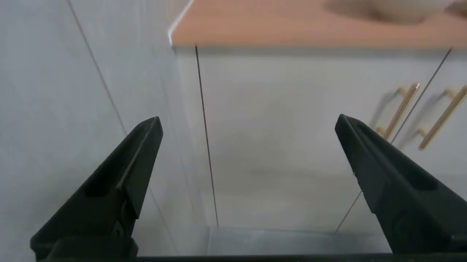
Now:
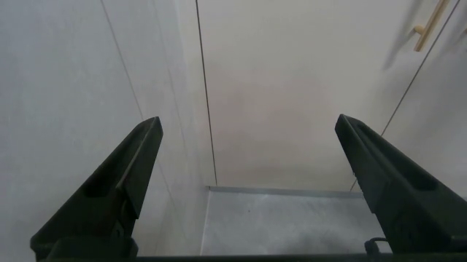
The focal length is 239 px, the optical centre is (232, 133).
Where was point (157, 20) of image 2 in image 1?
[175, 134]
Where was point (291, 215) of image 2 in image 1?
[284, 250]
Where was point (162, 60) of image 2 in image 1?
[177, 161]
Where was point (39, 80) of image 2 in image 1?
out of view
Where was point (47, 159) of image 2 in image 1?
out of view
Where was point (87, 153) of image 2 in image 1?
out of view
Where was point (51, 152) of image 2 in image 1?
out of view
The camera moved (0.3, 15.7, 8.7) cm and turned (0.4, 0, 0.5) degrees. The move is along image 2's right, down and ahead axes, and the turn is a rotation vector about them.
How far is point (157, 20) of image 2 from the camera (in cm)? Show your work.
Same point in image 1: (175, 134)
Lens distortion: small
Corrected for the turn = (175, 134) rotated by (-0.4, 0, -0.5) degrees = (175, 136)
Shift in y = 136 − 20 = 116 px
Pixels from centre = 136 − 133 = 3 px
Depth = (focal length × move down − pixels from centre × move ahead) ÷ shift = (239 × 15.7 − 3 × 8.7) ÷ 116 = (3752.3 − 26.1) ÷ 116 = 3726.2 ÷ 116 = 32.1 cm
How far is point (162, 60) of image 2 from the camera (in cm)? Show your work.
Same point in image 1: (177, 161)
Lens distortion: small
Corrected for the turn = (177, 161) rotated by (-0.4, 0, -0.5) degrees = (177, 163)
Shift in y = 163 − 60 = 103 px
Pixels from centre = 163 − 133 = 30 px
Depth = (focal length × move down − pixels from centre × move ahead) ÷ shift = (239 × 15.7 − 30 × 8.7) ÷ 103 = (3752.3 − 261) ÷ 103 = 3491.3 ÷ 103 = 33.9 cm
